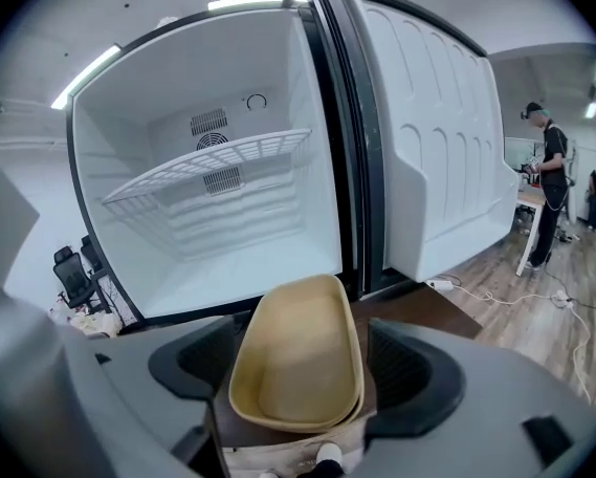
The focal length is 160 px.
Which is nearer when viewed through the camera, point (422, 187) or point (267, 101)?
point (422, 187)

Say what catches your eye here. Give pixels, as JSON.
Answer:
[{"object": "tan oval container", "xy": [298, 360]}]

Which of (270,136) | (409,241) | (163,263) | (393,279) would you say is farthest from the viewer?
(163,263)

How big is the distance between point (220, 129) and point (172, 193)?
0.199 meters

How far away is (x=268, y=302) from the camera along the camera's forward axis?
20.6cm

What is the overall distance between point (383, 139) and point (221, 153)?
21.5 centimetres

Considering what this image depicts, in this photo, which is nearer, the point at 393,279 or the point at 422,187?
the point at 422,187

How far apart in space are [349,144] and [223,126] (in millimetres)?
329

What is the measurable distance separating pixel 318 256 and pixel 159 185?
35.8 centimetres

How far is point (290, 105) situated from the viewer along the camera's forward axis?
241 mm

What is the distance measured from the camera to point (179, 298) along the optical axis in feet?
0.813

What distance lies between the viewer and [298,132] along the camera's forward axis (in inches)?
7.65

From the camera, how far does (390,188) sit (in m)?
0.160

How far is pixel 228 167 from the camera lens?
354 mm

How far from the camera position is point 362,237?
19.0cm

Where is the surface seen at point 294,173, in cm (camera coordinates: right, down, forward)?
(-0.8, -15.5, 35.9)

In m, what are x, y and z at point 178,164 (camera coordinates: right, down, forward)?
(-0.166, -0.105, 0.179)

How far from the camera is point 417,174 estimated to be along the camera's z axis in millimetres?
122
